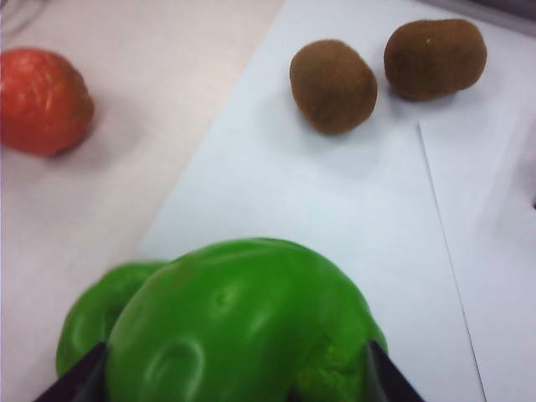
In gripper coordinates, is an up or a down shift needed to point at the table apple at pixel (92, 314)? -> Down
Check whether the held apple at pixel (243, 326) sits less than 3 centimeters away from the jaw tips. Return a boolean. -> True
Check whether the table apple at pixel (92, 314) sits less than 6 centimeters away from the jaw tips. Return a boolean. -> False
